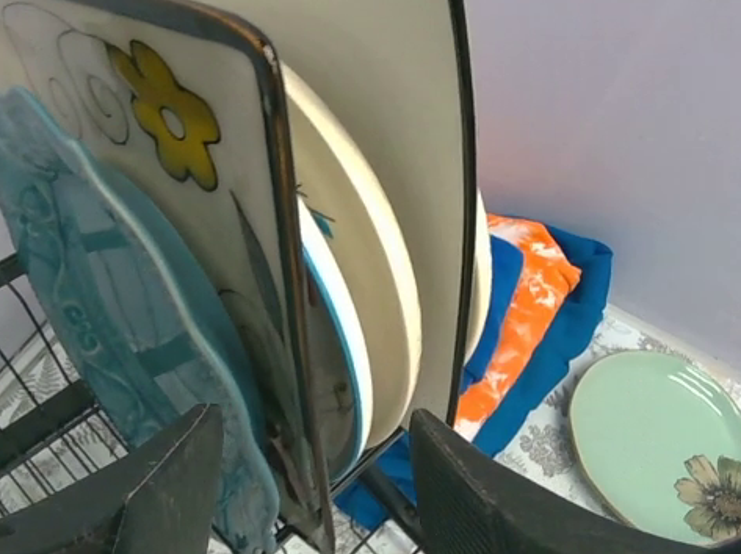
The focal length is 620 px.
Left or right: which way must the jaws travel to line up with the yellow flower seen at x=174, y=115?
left
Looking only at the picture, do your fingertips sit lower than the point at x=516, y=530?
no
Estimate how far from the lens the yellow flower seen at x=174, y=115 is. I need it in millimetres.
174
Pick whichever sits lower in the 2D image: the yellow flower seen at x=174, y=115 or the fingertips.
the fingertips
